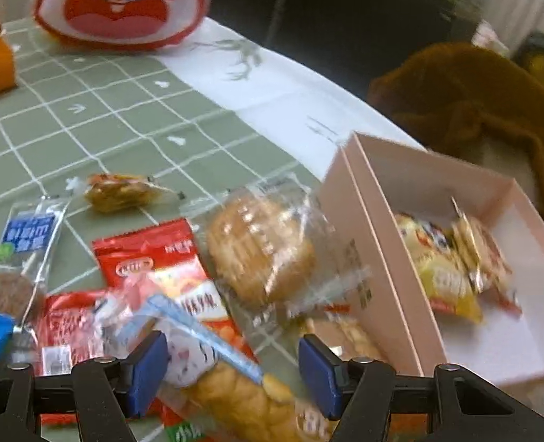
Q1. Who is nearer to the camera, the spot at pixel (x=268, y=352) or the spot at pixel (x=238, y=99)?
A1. the spot at pixel (x=268, y=352)

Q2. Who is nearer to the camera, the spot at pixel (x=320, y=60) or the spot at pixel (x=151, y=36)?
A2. the spot at pixel (x=151, y=36)

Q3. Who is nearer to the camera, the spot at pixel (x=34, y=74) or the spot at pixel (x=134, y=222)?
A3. the spot at pixel (x=134, y=222)

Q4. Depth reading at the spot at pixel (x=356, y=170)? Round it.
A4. roughly 27 cm

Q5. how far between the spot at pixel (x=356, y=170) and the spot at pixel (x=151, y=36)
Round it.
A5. roughly 31 cm

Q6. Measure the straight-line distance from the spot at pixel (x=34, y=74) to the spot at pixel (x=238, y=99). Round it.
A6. roughly 23 cm

